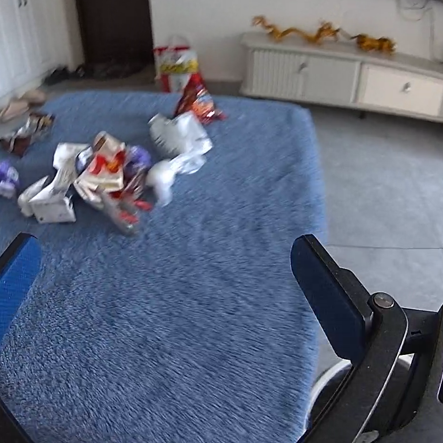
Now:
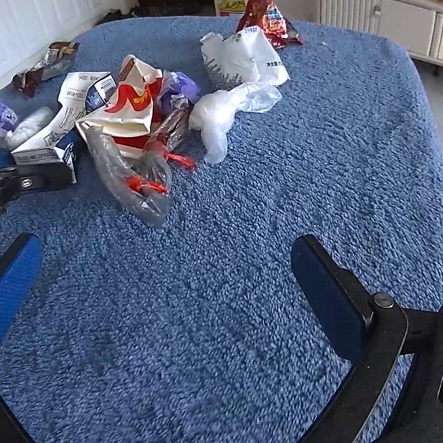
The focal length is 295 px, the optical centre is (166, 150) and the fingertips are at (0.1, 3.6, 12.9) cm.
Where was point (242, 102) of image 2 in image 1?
[179, 167]
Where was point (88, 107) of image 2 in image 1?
[77, 170]
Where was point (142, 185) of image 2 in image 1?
[126, 217]
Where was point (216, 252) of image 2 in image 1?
[168, 254]
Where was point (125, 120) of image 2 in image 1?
[105, 181]
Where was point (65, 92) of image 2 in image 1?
[57, 159]
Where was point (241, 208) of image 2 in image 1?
[181, 230]
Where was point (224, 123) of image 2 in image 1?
[168, 181]
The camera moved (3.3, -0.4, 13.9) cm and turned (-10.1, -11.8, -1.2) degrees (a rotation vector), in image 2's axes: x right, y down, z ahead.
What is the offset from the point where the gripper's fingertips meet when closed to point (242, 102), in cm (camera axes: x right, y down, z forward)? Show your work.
In image 1: (179, 167)
Lens distortion: too large to triangulate
Depth: about 24.3 cm
Right of the camera: about 6.5 cm
Down from the camera: about -4.1 cm
Offset = (right, down, depth) - fingertips = (6.5, -4.1, 24.3) - (0.1, 3.6, 12.9) = (6.4, -7.7, 11.4) cm
Between the fingers? no
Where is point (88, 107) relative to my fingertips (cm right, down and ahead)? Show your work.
In image 1: (77, 170)
Lens distortion: small
Corrected for the turn = (77, 170) rotated by (10.1, 11.8, 1.2) degrees = (140, 117)
Parallax in x = 140 - 88 = 52 px
Pixels from centre = 140 - 166 = -26 px
Depth = (focal length * move right - pixels from centre * move ahead) / parallax = (295 * 3.3 - (-26) * 13.9) / 52 = (973.5 - (-361.4)) / 52 = 1334.9 / 52 = 25.7 cm
Right of the camera: about -7.0 cm
Down from the camera: about -3.9 cm
Offset = (right, down, depth) - fingertips = (-7.0, -3.9, 25.7) - (0.1, 3.6, 12.9) = (-7.1, -7.5, 12.8) cm
Between the fingers? no
